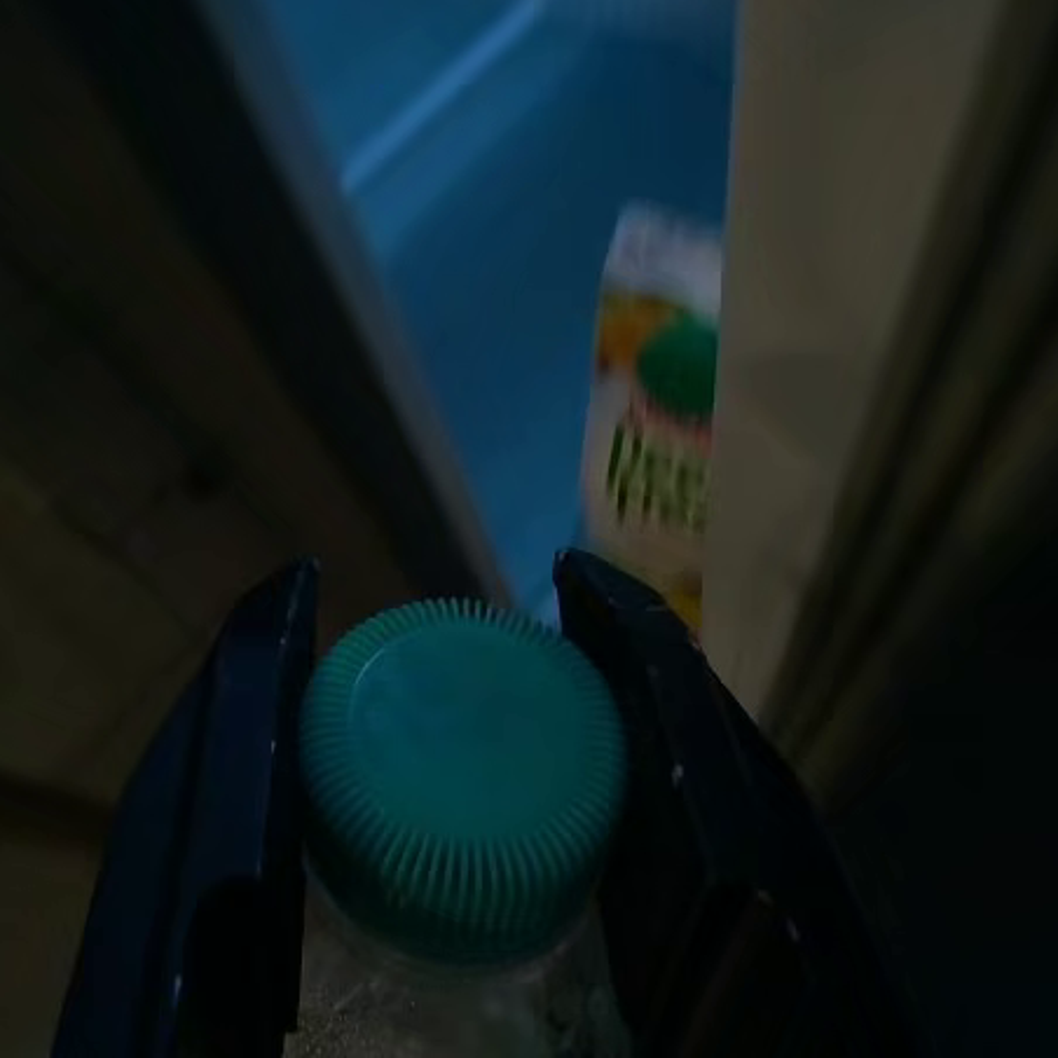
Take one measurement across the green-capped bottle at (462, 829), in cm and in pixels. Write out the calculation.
Real span ≈ 2.6 cm
Endpoints: (307, 829), (612, 829)
Apparent span = 612 - 307 = 305 px
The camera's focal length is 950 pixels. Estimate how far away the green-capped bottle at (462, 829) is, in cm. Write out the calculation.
Distance from the camera = focal length × real span / apparent span = 950 × 2.6 / 305 = 8.1 cm
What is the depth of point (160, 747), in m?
0.078
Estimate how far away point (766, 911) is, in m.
0.066
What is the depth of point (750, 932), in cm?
6.7
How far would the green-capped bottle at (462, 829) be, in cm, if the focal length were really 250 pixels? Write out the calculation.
Distance from the camera = focal length × real span / apparent span = 250 × 2.6 / 305 = 2.1 cm
